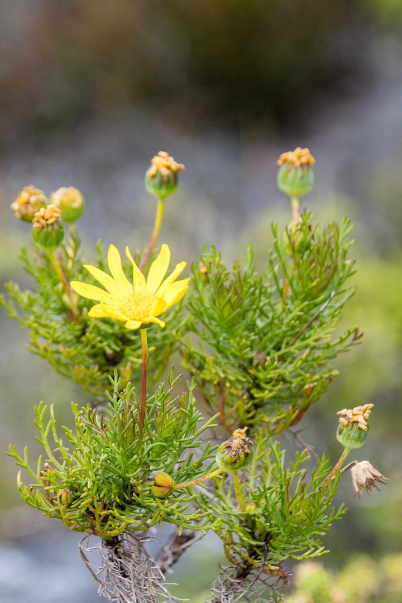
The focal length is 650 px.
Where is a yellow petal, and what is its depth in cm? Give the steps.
Position in the image: (118, 272)
Endpoints: (110, 247), (127, 295)
Span in the image = √((127 - 110)² + (295 - 247)²) = 51 px
True span ≈ 1.4 cm
Distance from the camera = focal length × true span / span in the image = 650 × 1.4 / 51 = 17.8 cm
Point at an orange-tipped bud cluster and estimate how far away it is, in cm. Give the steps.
Position in the image: (295, 172)
Endpoints: (293, 196), (298, 146)
Span in the image = √((298 - 293)² + (196 - 146)²) = 50 px
True span ≈ 1.6 cm
Distance from the camera = focal length × true span / span in the image = 650 × 1.6 / 50 = 20.8 cm
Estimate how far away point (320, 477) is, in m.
0.165
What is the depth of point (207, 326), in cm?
19.3
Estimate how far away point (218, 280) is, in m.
0.186
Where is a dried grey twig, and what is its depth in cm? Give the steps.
Position in the image: (175, 548)
Endpoints: (158, 568), (192, 530)
Span in the image = √((192 - 158)² + (568 - 530)²) = 51 px
True span ≈ 1.5 cm
Distance from the camera = focal length × true span / span in the image = 650 × 1.5 / 51 = 19.1 cm
